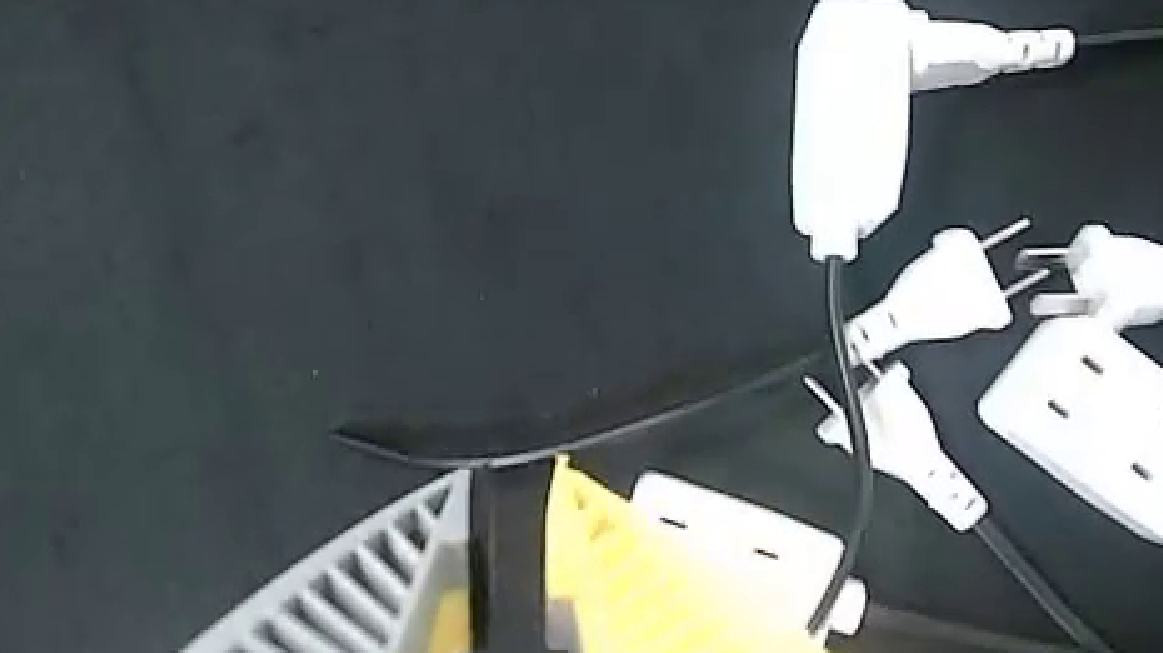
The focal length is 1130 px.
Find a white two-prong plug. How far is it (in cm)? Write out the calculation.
Pixel: (949, 293)
Opposite edges: (931, 244), (957, 338)
Apparent size = √((957 − 931)² + (338 − 244)²) = 98 px
Real size ≈ 2.2 cm
Distance from the camera = focal length × real size ÷ apparent size = 1130 × 2.2 ÷ 98 = 25.4 cm
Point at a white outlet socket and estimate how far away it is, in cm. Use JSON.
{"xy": [1081, 399], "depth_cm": 24.0}
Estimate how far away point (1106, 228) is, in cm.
25.8
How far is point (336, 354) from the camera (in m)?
0.282
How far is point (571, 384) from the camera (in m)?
0.274
